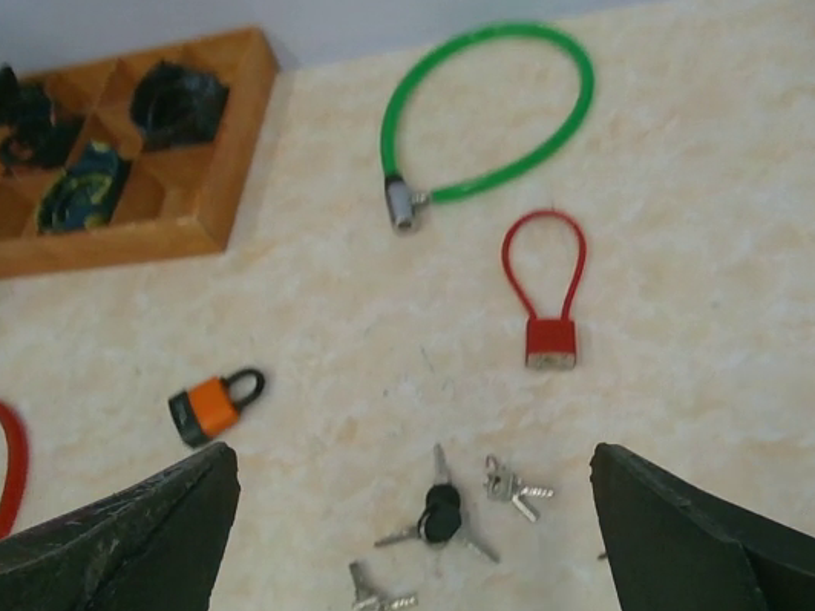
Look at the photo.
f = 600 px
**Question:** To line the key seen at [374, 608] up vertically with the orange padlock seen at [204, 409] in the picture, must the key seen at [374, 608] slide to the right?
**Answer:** No.

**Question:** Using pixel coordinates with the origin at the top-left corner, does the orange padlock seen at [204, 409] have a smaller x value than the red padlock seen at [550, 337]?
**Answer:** Yes.

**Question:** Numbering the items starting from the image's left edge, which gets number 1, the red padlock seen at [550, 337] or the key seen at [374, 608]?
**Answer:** The key.

